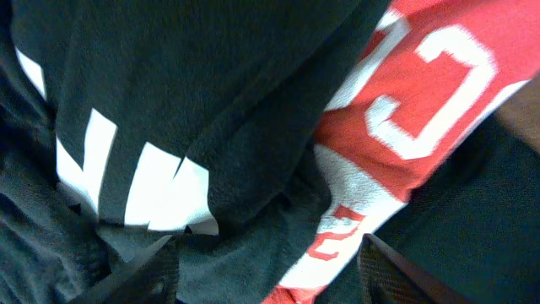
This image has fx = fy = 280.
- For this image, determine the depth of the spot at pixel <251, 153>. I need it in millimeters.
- ~94 millimeters
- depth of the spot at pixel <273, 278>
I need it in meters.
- ~0.101 meters
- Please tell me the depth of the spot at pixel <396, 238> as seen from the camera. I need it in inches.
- ~4.8 inches
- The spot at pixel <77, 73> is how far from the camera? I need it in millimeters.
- ~104 millimeters
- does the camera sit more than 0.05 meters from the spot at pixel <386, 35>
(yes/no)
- Yes
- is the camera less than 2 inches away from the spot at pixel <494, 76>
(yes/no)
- No
